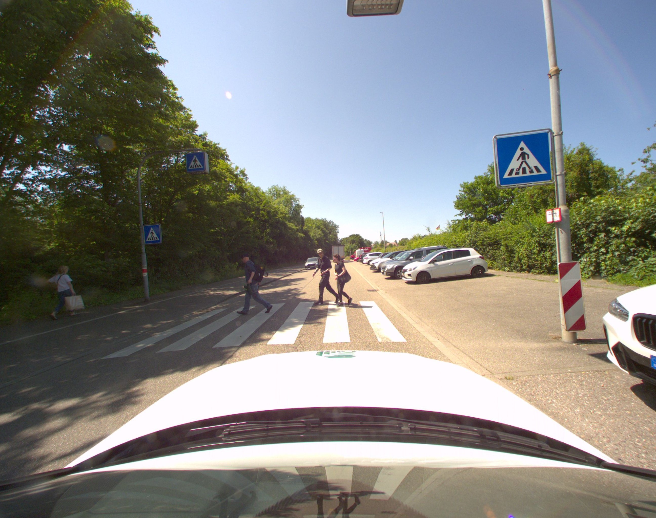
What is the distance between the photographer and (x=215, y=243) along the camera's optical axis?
25.2 m

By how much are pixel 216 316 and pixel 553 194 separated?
1711 cm

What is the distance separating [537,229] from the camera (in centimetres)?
1014

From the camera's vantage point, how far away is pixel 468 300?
23.1 feet

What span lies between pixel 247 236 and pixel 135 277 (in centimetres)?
1539

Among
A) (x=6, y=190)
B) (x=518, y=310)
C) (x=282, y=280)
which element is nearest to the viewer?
(x=518, y=310)

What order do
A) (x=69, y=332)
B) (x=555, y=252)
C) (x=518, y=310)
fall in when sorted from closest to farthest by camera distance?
(x=518, y=310) < (x=69, y=332) < (x=555, y=252)

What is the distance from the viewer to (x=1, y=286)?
8.50 m

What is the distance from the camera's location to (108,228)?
10.2 metres

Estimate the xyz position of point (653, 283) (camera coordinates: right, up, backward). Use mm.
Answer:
(3218, -253, -2460)

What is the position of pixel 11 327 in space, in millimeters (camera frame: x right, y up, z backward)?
(-8683, -1882, -6641)

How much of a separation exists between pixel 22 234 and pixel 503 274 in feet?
57.8

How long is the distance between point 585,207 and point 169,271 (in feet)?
66.9

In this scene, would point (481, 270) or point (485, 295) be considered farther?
point (481, 270)

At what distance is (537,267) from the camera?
10508mm

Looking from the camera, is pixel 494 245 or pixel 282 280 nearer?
pixel 494 245

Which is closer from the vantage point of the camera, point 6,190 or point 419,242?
point 6,190

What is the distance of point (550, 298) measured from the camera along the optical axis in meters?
6.11

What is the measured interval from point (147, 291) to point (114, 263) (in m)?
1.96

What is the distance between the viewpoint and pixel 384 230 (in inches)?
1674

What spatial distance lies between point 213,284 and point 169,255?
3119mm

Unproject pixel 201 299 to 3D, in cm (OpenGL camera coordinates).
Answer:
(-568, -178, -1059)

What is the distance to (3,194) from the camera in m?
6.95
